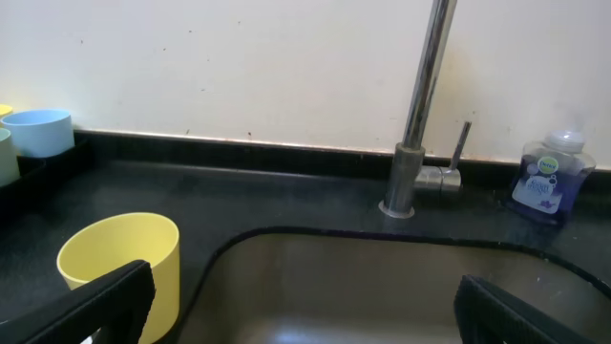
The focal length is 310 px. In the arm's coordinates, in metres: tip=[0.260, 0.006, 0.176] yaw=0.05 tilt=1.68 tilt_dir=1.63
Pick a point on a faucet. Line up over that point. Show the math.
Faucet: at (425, 105)
Spot straight below the gripper: below the image
Gap right in the image ≈ 0.125 m
Gap up in the image ≈ 0.309 m
Image right, in the arm's axes = (cos(yaw), sin(yaw)) = (cos(0.05), sin(0.05)) = (0.999, 0.050)
Image up, in the arm's axes = (-sin(yaw), cos(yaw)) = (-0.050, 0.999)
Move = gap right × image right + gap up × image up = 0.125 × (0.999, 0.050) + 0.309 × (-0.050, 0.999) = (0.109, 0.315) m
Goal = tip + move = (0.260, 0.006) + (0.109, 0.315) = (0.369, 0.321) m
Length of the move = √(0.109² + 0.315²) = 0.333 m
Lined up before the move (within 0.02 m)? 0.333 ≥ 0.02, so no
